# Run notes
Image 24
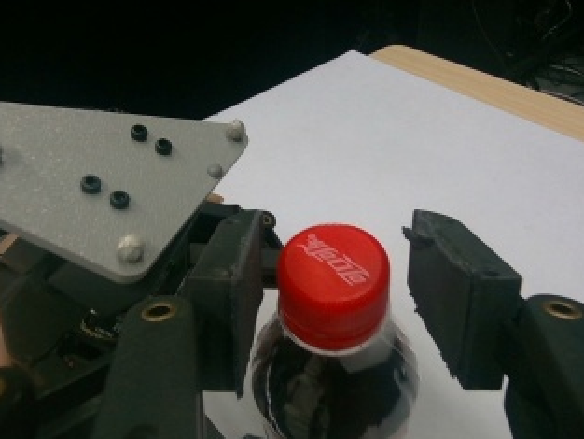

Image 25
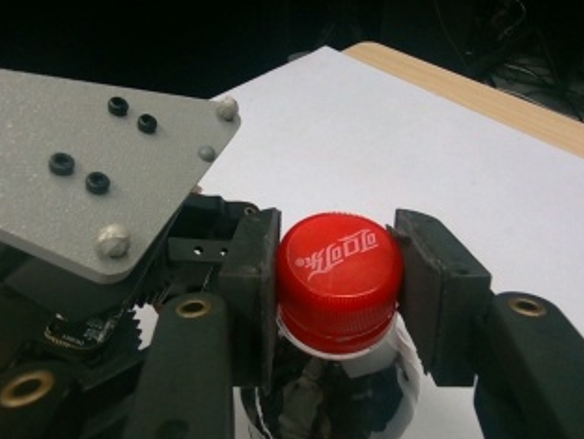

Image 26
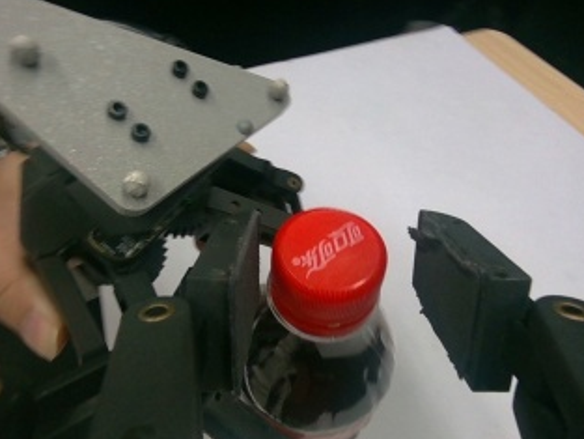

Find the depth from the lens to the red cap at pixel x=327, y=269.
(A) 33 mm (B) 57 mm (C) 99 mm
C
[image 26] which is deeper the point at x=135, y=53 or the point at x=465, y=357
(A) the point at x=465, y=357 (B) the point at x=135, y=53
B
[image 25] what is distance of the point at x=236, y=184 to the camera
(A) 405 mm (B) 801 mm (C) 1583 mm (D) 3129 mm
A
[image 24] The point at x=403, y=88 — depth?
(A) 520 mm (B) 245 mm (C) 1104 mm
A
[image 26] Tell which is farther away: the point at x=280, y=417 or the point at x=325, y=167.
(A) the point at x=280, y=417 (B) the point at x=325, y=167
B
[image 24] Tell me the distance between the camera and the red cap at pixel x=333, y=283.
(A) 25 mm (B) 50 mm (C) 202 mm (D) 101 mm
D
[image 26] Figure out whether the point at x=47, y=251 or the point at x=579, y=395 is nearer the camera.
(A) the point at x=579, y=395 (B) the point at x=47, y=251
A
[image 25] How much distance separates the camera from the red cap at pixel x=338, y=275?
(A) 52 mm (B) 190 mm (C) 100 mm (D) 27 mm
C
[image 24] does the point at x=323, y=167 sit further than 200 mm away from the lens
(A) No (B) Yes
B
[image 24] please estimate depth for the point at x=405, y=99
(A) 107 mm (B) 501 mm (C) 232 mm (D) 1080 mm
B
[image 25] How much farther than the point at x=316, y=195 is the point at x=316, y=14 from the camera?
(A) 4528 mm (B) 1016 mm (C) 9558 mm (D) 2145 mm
B
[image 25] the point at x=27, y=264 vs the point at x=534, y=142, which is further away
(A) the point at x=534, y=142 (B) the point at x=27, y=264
A
